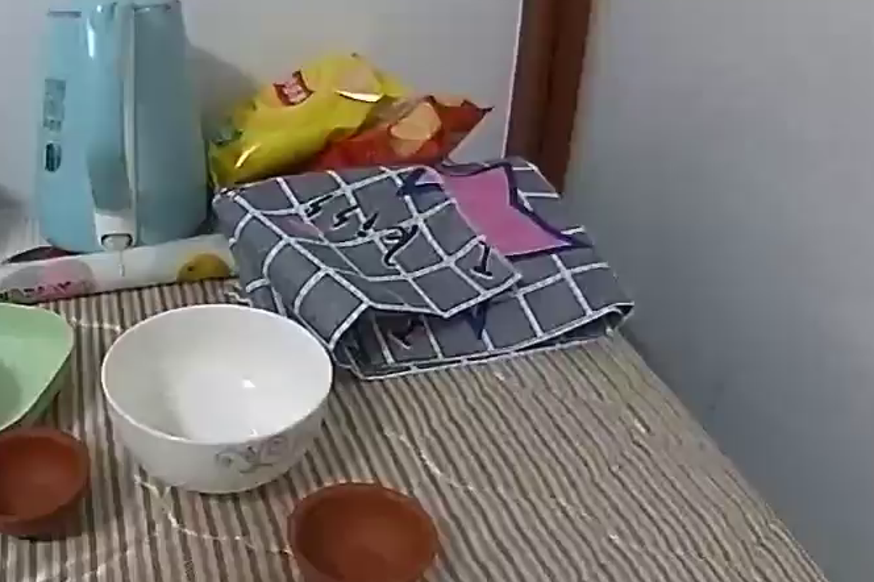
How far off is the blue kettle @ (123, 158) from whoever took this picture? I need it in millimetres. It's about 530 mm away.
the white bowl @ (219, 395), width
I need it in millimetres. I'd put it at 117 mm.
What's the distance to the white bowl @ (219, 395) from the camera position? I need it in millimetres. It's about 468 mm away.
